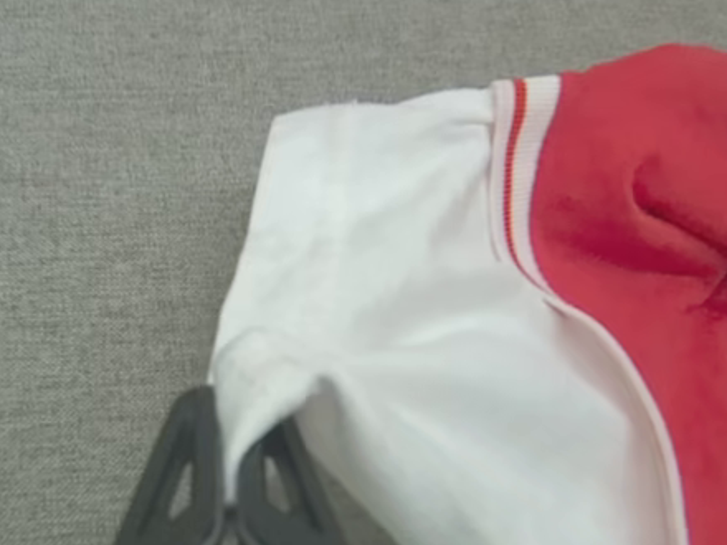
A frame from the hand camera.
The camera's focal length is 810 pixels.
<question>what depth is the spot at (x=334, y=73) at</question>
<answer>22.1 centimetres.</answer>
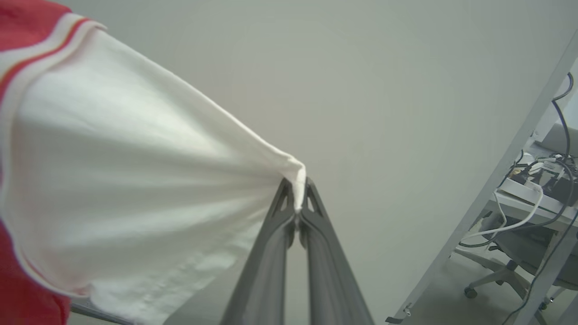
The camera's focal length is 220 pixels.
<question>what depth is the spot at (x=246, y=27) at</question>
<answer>32.9 centimetres.</answer>
